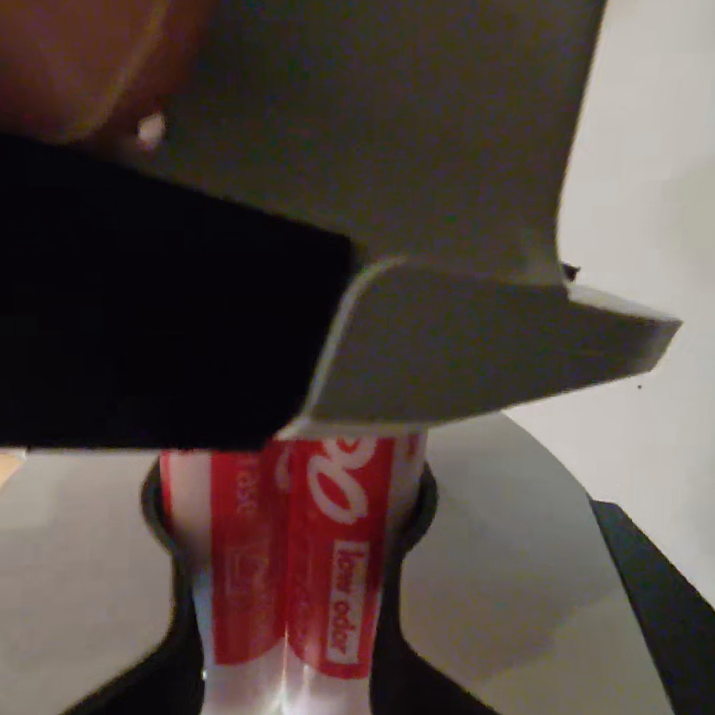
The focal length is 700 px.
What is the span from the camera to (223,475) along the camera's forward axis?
0.08 m

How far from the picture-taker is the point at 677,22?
0.475 feet

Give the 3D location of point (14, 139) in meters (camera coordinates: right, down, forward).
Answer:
(-0.018, -0.011, 0.036)

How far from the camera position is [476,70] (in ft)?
0.18

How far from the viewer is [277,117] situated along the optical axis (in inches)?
1.99

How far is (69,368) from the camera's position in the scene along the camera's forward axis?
3.9cm

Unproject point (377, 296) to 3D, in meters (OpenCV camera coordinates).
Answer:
(0.001, -0.004, 0.049)

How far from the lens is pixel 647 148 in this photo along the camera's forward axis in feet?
0.49

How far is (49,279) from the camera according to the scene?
0.04 m

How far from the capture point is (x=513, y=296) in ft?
0.19

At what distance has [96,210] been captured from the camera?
0.04 m

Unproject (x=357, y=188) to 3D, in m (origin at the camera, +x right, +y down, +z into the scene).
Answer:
(0.000, -0.012, 0.053)
